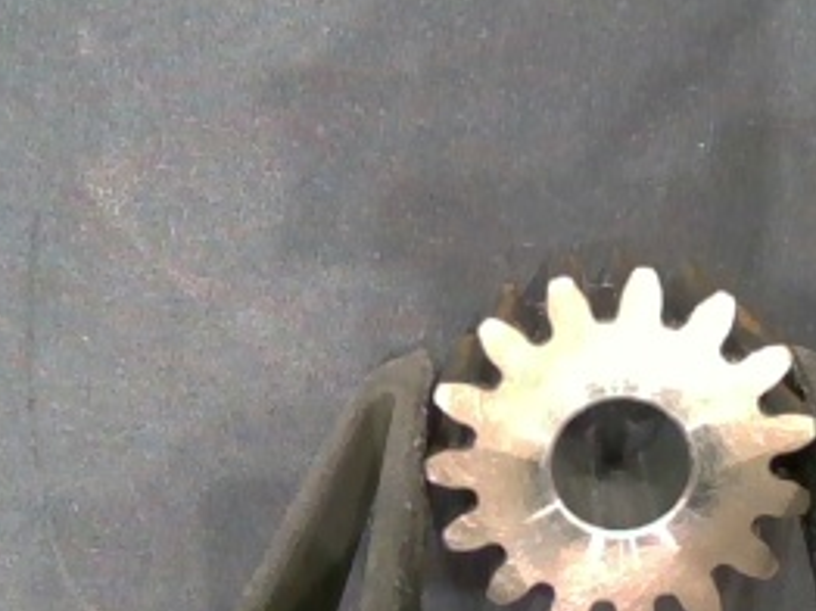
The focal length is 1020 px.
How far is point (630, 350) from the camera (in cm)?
10.9
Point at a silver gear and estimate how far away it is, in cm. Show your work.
Location: (627, 356)
Endpoints: (606, 600), (638, 268)
Size in pixels = sqrt((638 - 606)^2 + (600 - 268)^2) = 334 px
True size ≈ 3.8 cm
Depth = focal length * true size / size in pixels = 1020 * 3.8 / 334 = 11.6 cm
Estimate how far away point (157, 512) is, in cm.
13.7
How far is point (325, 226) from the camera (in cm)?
12.4
